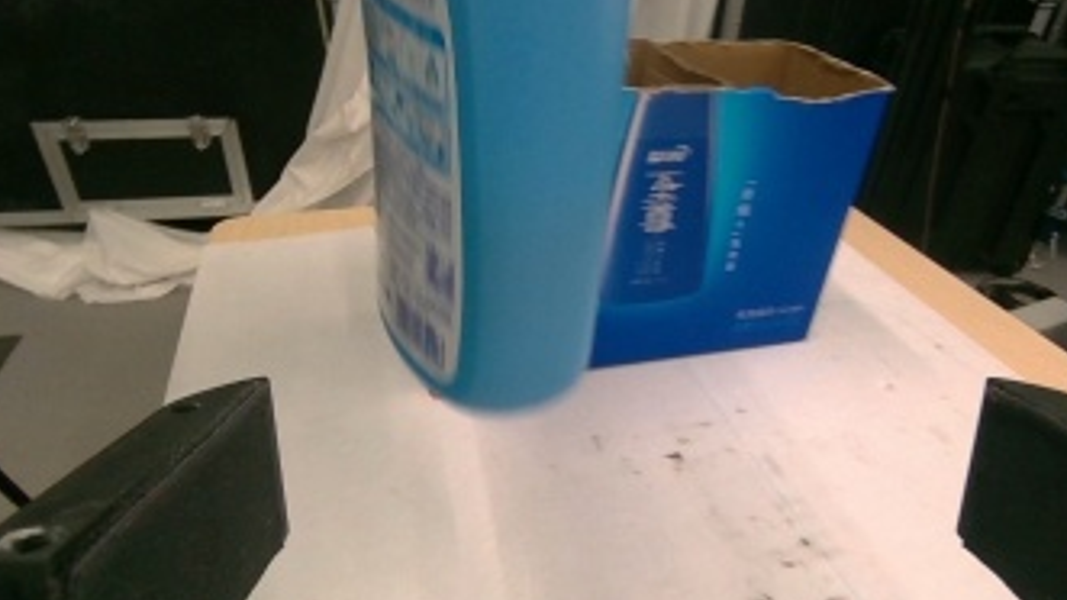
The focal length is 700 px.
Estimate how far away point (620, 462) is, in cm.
36.0
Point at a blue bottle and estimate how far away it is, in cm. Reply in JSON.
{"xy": [494, 46], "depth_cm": 13.1}
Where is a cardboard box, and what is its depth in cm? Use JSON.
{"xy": [755, 111], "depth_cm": 34.7}
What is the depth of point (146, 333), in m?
1.67
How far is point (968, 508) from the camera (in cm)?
9.3
